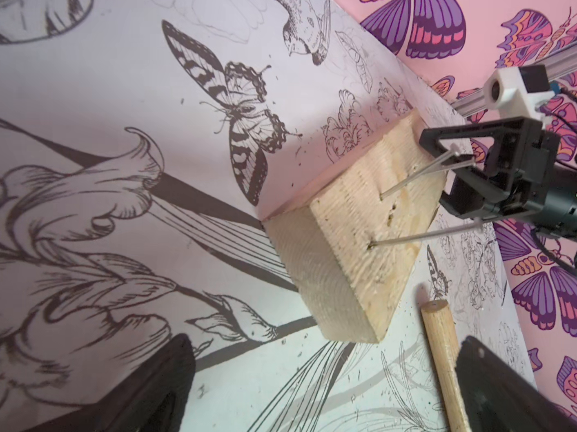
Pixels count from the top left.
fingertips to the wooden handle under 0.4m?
Yes

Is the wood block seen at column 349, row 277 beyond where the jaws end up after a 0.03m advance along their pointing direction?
Yes

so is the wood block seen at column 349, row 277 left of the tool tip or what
No

